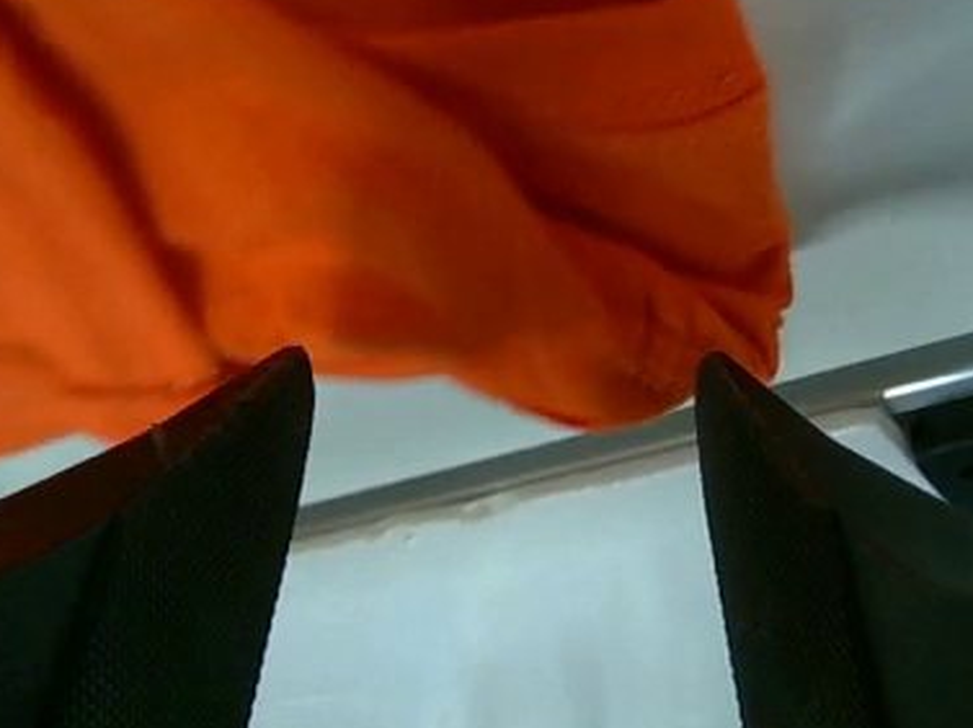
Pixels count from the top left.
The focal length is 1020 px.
Along the approach direction, how far is the bunched orange hem near (687, 280) past the fingertips in centimetres? Answer: 2.0
How far is the bunched orange hem near (687, 280) laterally from where the fingertips are in centimetres? Answer: 2.9 to the right
